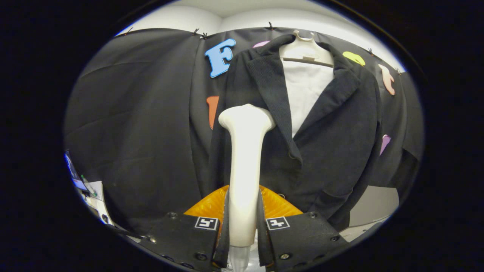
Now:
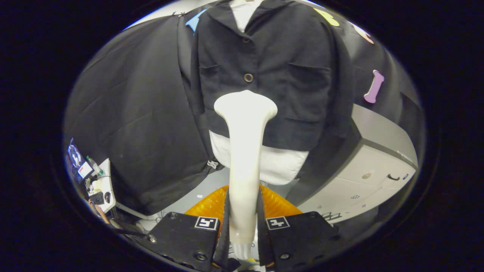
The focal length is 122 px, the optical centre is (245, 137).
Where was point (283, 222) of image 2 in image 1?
on the gripper
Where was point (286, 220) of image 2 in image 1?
on the gripper
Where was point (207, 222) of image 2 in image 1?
on the gripper
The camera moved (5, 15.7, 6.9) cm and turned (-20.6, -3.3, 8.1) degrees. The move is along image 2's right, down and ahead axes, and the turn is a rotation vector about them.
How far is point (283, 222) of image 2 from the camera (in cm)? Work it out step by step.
Match in image 1: it moves with the camera, so can't triangulate
Estimated depth ≈ 6.0 cm
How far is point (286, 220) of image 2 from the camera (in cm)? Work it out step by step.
Match in image 1: it moves with the camera, so can't triangulate
Estimated depth ≈ 6.1 cm
